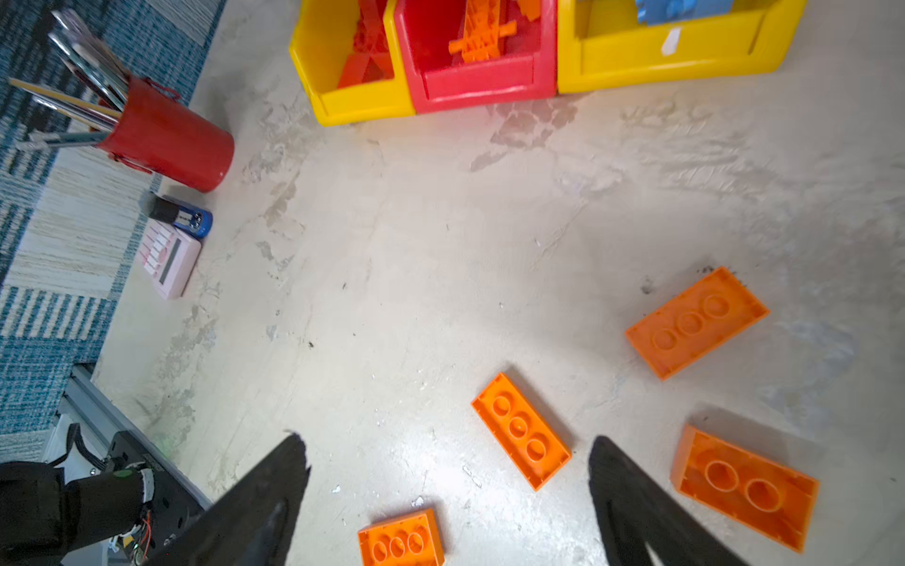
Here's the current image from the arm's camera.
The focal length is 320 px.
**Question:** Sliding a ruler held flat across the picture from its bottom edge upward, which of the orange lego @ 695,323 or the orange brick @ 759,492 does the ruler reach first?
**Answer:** the orange brick

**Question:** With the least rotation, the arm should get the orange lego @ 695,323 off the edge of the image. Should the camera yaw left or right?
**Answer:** left

